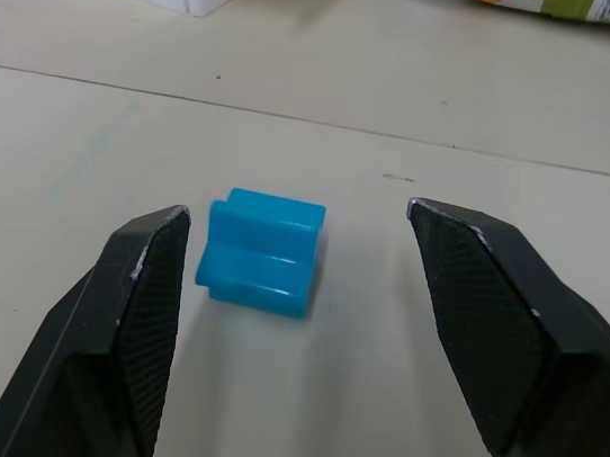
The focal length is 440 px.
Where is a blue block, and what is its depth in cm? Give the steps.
Location: (258, 265)
Opposite edges: (249, 306), (272, 195)
Apparent size = √((272 − 249)² + (306 − 195)²) = 113 px
True size ≈ 3.0 cm
Distance = focal length × true size / apparent size = 440 × 3.0 / 113 = 11.7 cm
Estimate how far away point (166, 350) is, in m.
0.079
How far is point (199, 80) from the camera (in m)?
0.190
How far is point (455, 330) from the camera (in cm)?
8.0
